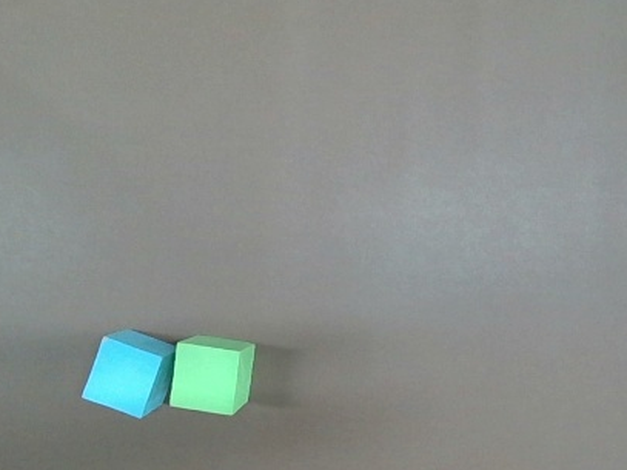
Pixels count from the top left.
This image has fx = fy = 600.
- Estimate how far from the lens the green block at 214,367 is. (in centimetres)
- 54.5cm
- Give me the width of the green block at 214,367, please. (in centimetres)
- 6.9cm
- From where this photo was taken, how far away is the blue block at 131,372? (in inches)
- 21.4in
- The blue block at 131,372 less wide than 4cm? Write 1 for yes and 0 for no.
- 0
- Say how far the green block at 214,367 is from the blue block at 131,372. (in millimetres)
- 77mm
